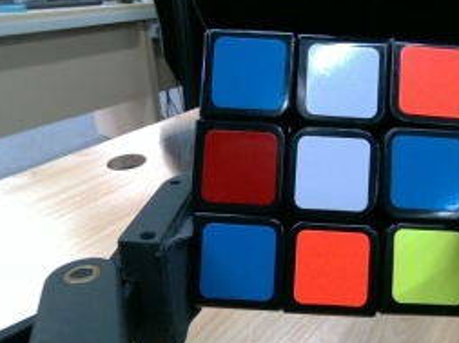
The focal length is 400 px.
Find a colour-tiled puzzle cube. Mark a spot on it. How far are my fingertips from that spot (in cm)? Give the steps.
Where the fingertips would meet: at (314, 218), depth ~ 11.4 cm
Colour-tiled puzzle cube: at (332, 149), depth ~ 8.4 cm
Ahead = object depth - fingertip depth = 8.4 - 11.4 = -3.0 cm
Right of the fingertips ~ 0.2 cm
Down from the fingertips ~ -1.6 cm
Straight-line distance = sqrt(ahead**2 + right**2 + down**2) = sqrt((-3.0)**2 + 0.2**2 + (-1.6)**2) = 3.4 cm
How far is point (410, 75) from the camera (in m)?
0.084
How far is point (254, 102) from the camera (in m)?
0.084
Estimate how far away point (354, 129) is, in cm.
8.5
